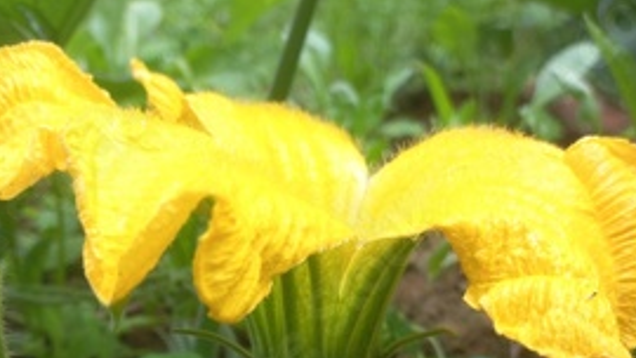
How far is the ruffled yellow petal at 166,194 from me, looking through this camera? About 32.7 centimetres.
